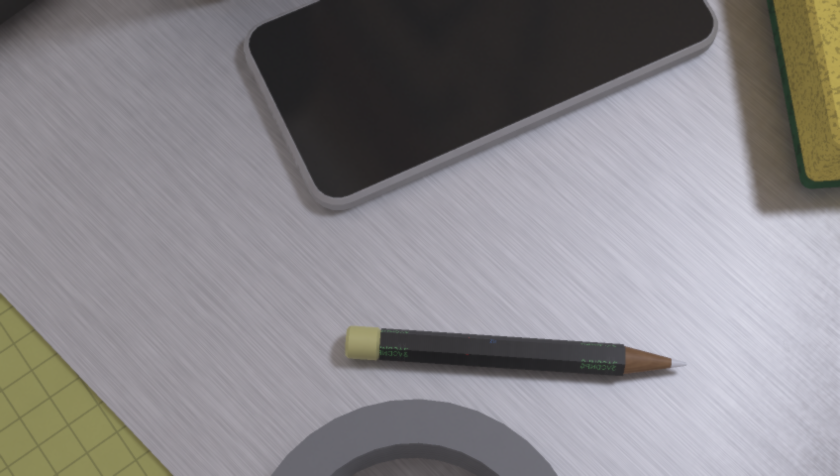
What's the length of the vector from the phone at pixel [448, 76] to the pencil at pixel [500, 351]?
a. 100 millimeters b. 426 millimeters c. 207 millimeters
Answer:
a
i need the depth for the pencil at pixel [500, 351]
a. 425 millimeters b. 238 millimeters c. 133 millimeters
Answer:
a
From where this photo was taken, how far away is the phone at pixel [448, 76]?
a. 460 millimeters b. 320 millimeters c. 661 millimeters
Answer:
a
If you measured straight from the spot at [490, 120] to the spot at [776, 5] with a ruler, what would you get?
a. 213 millimeters b. 111 millimeters c. 58 millimeters
Answer:
b
How far does the camera sit from the spot at [490, 120]?
a. 223 millimeters b. 110 millimeters c. 455 millimeters
Answer:
c
Kindly provide the distance between the spot at [627, 287] and the spot at [26, 13].
a. 52 millimeters b. 110 millimeters c. 24 millimeters d. 235 millimeters
Answer:
d
How far is it from the spot at [376, 410] over to the spot at [244, 460]?
a. 50 millimeters b. 89 millimeters c. 279 millimeters d. 158 millimeters
Answer:
a
